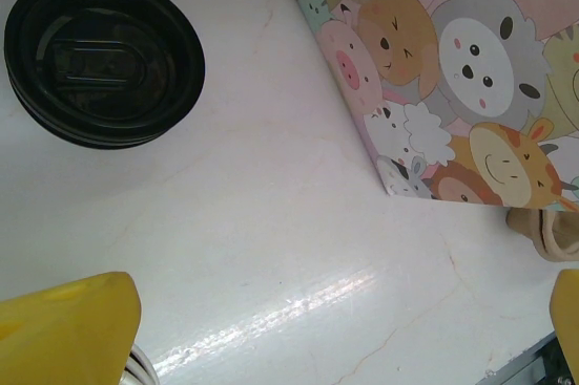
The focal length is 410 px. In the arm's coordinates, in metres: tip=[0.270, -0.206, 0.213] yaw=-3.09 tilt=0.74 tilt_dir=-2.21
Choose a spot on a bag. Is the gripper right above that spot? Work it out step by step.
Bag: pixel (495, 44)
Where the gripper would land: (191, 220)
Gap right in the picture ≈ 0.101 m
Gap up in the picture ≈ 0.084 m
Picture right, in the arm's axes = (cos(yaw), sin(yaw)) = (cos(-3.09), sin(-3.09)) = (-0.999, -0.052)
Picture up, in the arm's axes = (-sin(yaw), cos(yaw)) = (0.052, -0.999)
Move = gap right × picture right + gap up × picture up = 0.101 × (-0.999, -0.052) + 0.084 × (0.052, -0.999) = (-0.097, -0.089) m
Target = tip + move = (0.270, -0.206) + (-0.097, -0.089) = (0.173, -0.295) m
Length of the move = √((-0.097)² + (-0.089)²) = 0.132 m
Lined up (within 0.02 m)? 0.132 ≥ 0.02, so no
